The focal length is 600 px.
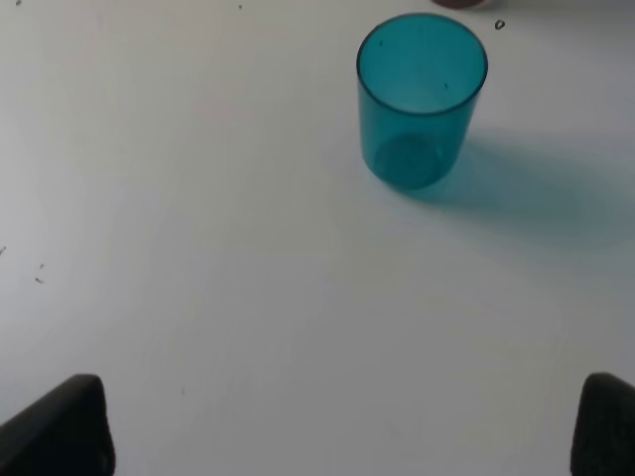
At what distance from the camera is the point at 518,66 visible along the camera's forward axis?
43.4cm

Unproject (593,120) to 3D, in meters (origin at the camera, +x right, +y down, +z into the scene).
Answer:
(0.186, -0.081, 0.414)

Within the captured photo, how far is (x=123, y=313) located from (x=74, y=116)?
153 millimetres

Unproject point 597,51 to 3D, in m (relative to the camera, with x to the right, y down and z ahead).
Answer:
(0.199, -0.135, 0.438)

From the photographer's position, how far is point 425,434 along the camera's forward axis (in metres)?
0.34

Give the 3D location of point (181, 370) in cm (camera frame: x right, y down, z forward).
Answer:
(-8.2, 7.7, 35.8)

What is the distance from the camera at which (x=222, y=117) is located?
1.393ft

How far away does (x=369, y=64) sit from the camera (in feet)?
1.16

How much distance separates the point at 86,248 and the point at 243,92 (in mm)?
152

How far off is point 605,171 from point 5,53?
1.422 feet

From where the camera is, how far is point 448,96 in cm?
37.9

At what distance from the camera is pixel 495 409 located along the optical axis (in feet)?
1.13

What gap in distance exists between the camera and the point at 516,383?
13.72 inches

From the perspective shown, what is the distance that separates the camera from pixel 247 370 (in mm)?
357

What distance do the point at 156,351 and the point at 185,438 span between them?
0.177 ft

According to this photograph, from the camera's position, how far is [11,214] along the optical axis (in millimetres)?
402

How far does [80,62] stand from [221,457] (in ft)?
0.98

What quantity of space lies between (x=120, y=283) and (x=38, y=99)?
0.519ft
